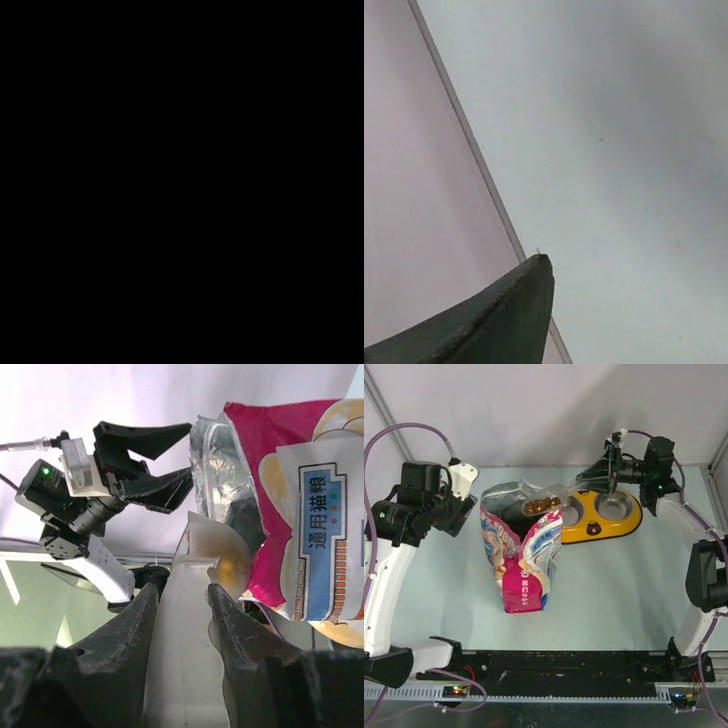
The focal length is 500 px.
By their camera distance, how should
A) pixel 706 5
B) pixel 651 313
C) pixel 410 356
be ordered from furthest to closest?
pixel 651 313 > pixel 706 5 > pixel 410 356

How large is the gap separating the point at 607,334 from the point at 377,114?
13.19 inches

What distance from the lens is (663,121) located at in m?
0.462

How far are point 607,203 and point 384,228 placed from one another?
215 mm

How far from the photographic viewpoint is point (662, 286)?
47.5 centimetres

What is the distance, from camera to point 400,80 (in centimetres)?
61.5

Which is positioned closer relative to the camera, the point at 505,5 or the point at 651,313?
the point at 651,313

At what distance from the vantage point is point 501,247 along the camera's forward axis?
1.932ft

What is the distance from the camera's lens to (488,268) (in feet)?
1.925

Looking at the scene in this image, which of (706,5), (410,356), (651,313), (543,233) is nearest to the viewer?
(410,356)

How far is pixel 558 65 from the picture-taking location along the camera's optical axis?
20.68 inches

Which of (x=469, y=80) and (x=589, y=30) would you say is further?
(x=469, y=80)

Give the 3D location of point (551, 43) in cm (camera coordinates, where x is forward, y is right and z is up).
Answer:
(52.8, 0.8, 14.3)

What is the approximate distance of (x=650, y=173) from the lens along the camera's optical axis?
474mm

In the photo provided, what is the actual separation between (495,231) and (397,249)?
0.114 m

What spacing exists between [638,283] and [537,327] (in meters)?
0.376

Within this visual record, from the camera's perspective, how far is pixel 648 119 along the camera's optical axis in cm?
47.2

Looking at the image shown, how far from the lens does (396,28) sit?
2.097 ft

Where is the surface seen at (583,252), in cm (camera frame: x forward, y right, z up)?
(52.5, 4.1, -7.5)

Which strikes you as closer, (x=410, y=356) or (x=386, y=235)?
(x=410, y=356)

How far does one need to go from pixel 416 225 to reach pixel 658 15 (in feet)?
1.048

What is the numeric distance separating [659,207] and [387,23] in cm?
39.7

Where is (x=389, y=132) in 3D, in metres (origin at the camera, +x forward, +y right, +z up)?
(0.573, -0.159, 0.051)
